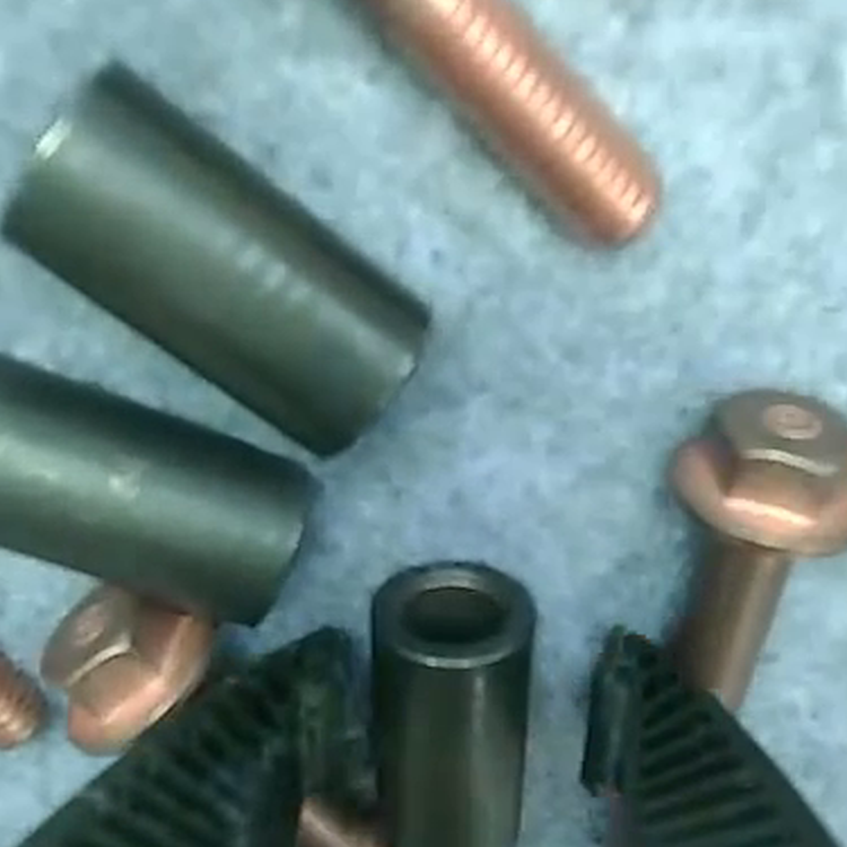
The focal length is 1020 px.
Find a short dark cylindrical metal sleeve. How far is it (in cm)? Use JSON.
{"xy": [134, 202], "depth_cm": 7.9}
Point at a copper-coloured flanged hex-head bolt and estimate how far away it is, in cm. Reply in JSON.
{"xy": [441, 7], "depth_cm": 7.9}
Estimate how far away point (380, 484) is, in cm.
10.9
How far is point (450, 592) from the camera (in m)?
0.11
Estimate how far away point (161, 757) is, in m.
0.10
